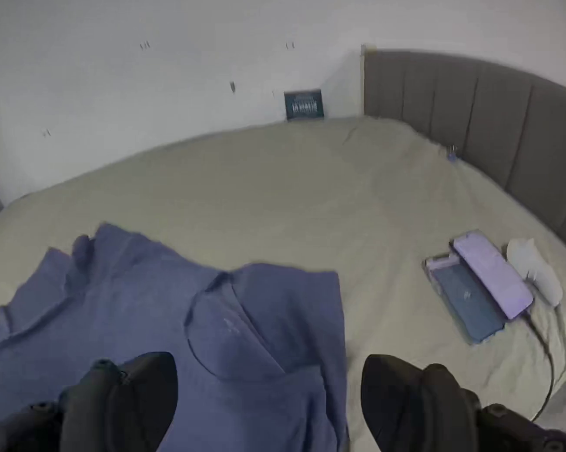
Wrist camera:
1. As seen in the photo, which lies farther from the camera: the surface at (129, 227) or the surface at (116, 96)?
the surface at (116, 96)
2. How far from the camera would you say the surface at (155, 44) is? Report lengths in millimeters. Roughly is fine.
about 763 mm
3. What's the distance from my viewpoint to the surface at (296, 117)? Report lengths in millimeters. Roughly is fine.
about 1086 mm
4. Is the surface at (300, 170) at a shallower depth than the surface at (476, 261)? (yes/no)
no
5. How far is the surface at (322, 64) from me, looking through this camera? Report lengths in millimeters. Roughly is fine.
about 965 mm
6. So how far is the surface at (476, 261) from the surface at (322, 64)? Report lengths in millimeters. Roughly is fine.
about 1025 mm
